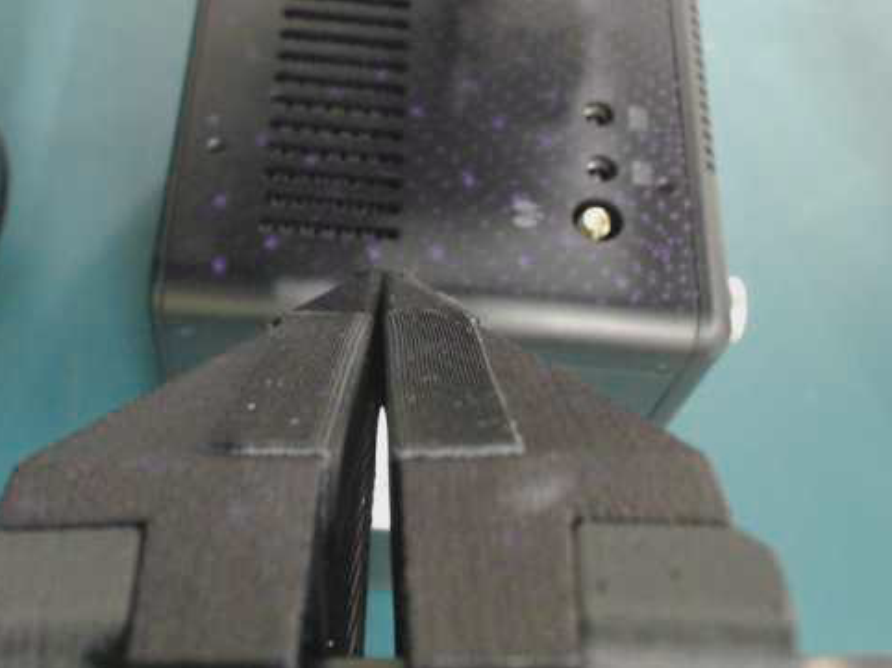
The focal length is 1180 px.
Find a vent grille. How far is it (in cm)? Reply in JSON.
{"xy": [341, 84], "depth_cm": 25.6}
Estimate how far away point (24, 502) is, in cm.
8.4
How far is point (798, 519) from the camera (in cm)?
42.8
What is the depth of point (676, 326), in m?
0.238
